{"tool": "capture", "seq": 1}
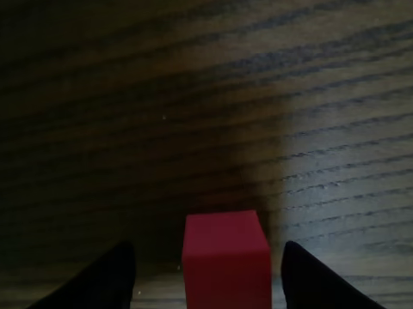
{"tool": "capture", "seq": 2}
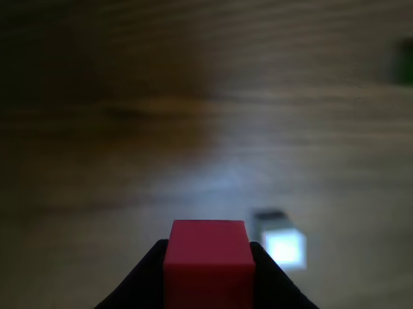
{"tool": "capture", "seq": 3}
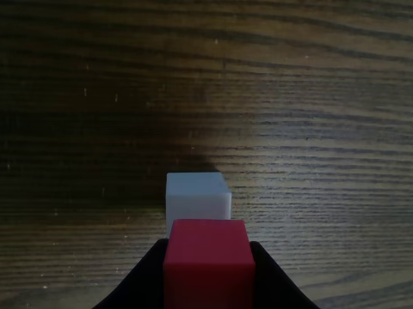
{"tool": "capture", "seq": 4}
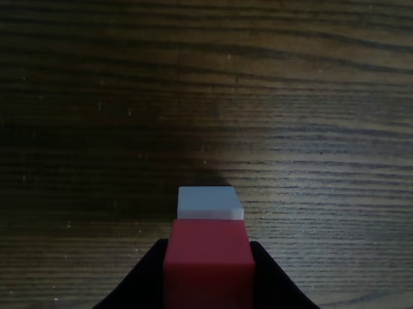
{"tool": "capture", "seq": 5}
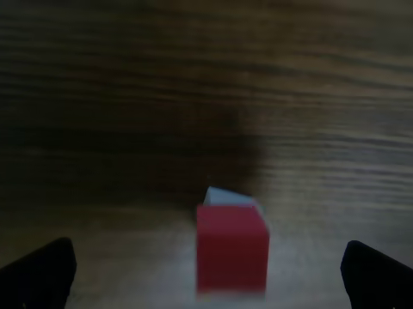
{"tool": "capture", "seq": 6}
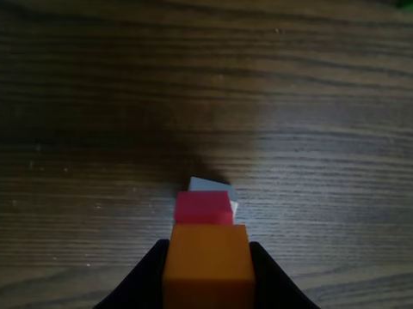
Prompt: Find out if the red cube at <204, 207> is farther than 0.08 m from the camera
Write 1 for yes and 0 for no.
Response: 1

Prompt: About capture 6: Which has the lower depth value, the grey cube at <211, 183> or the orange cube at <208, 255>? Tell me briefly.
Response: The nearer one is the orange cube.

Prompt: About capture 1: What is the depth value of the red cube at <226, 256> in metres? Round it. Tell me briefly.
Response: I'd estimate 0.08 m.

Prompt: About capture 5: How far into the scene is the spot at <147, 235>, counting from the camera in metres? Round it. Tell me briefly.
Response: 0.15 m or so.

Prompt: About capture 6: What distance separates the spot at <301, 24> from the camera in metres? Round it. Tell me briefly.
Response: I'd say 0.15 m.

